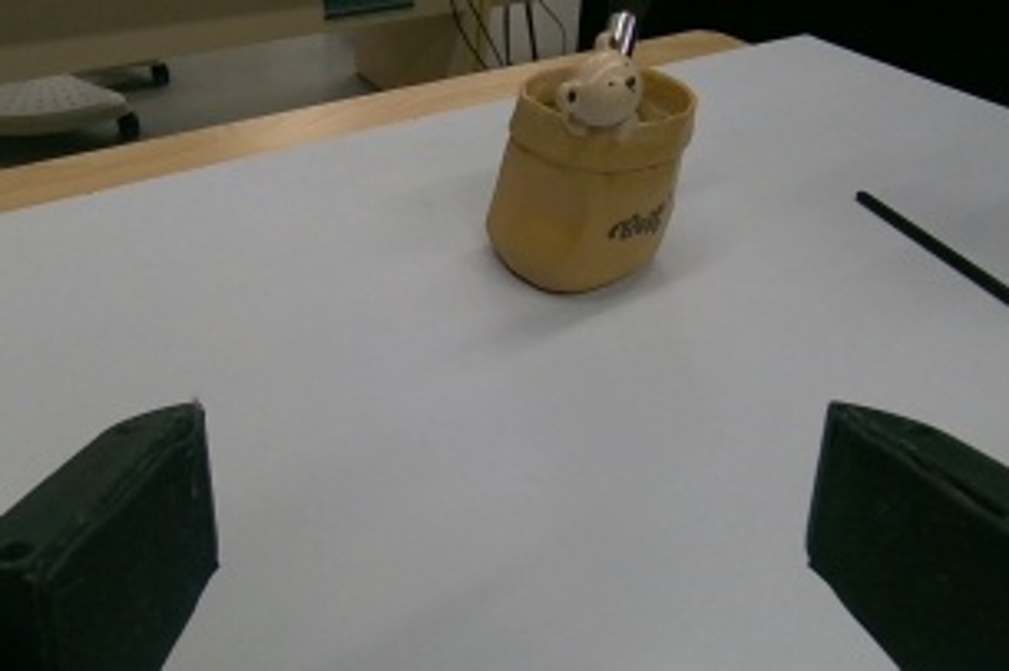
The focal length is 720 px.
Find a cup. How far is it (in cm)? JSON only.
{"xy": [590, 183], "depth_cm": 29.0}
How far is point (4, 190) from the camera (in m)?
0.415
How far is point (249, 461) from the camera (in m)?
0.249
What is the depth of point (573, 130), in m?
0.275
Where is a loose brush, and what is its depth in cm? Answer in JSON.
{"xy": [977, 279], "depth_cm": 34.6}
